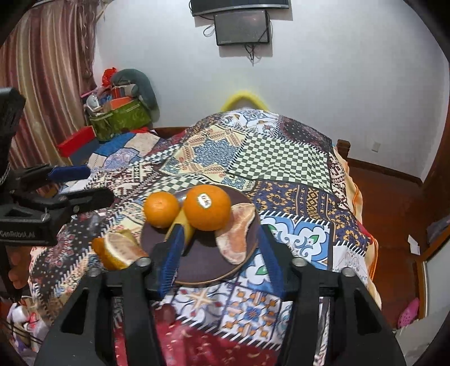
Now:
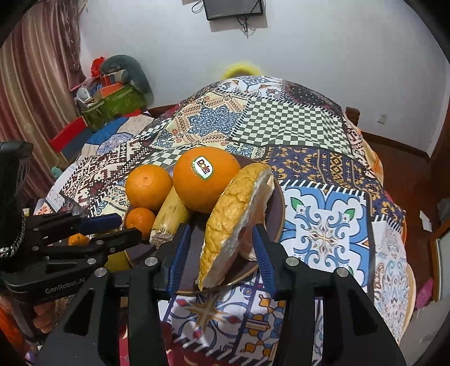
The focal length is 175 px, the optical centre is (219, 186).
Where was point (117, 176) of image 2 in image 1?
[132, 194]
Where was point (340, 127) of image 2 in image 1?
[325, 163]
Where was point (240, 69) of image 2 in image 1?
[243, 96]
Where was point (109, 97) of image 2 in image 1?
[118, 110]
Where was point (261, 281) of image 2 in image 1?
[239, 280]
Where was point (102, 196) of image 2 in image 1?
[119, 209]
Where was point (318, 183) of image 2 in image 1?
[290, 214]
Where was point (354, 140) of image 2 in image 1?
[337, 174]
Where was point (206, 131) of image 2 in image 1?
[208, 162]
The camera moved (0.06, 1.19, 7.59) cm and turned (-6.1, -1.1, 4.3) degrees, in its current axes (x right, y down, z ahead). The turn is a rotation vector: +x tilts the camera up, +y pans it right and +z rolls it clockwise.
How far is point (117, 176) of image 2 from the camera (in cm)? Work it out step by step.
In image 1: (132, 194)
Lens distortion: too large to triangulate
Depth ~ 28.0 cm
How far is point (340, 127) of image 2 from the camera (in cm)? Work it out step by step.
In image 1: (325, 163)
Lens distortion: too large to triangulate
Depth ~ 34.8 cm
